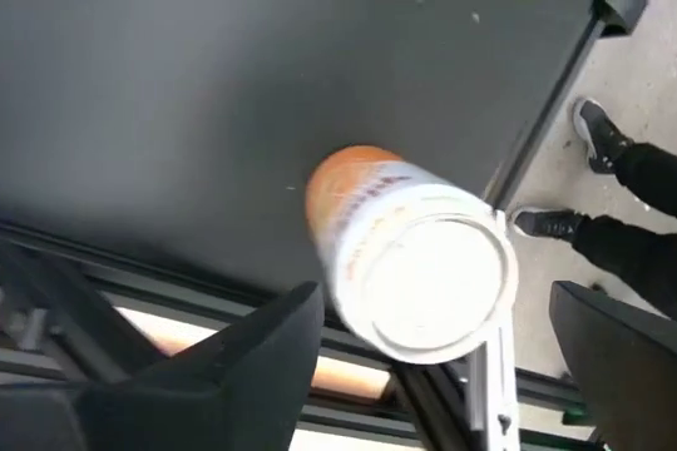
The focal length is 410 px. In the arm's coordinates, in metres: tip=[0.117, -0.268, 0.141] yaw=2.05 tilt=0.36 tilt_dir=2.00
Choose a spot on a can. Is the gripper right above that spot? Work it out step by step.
Can: pixel (415, 251)
Where the gripper would land: (405, 267)
Gap right in the image ≈ 0.004 m
Gap up in the image ≈ 0.005 m
Image right, in the arm's axes = (cos(yaw), sin(yaw)) = (cos(2.05), sin(2.05)) = (-0.461, 0.887)
Image up, in the arm's axes = (-sin(yaw), cos(yaw)) = (-0.887, -0.461)
Move = gap right · image right + gap up · image up = 0.004 · (-0.461, 0.887) + 0.005 · (-0.887, -0.461) = (-0.006, 0.001) m
Target = tip + move = (0.117, -0.268) + (-0.006, 0.001) = (0.111, -0.267) m
Distance to move = √((-0.006)² + 0.001²) = 0.006 m
Lined up (within 0.02 m)? 0.006 < 0.02, so yes
